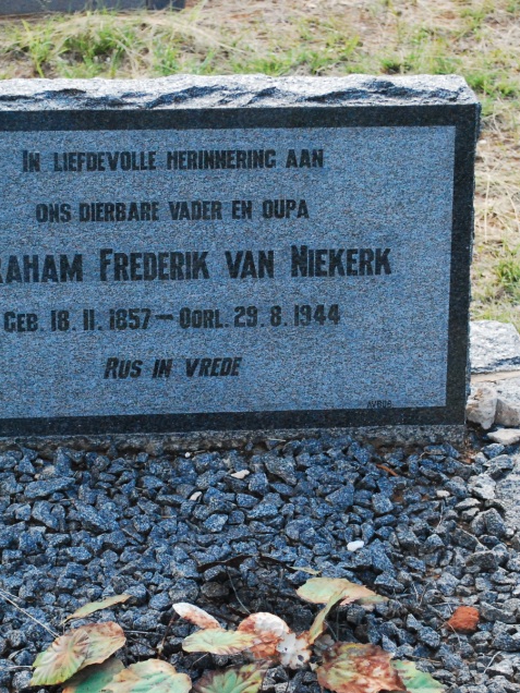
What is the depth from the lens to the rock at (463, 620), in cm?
213.3
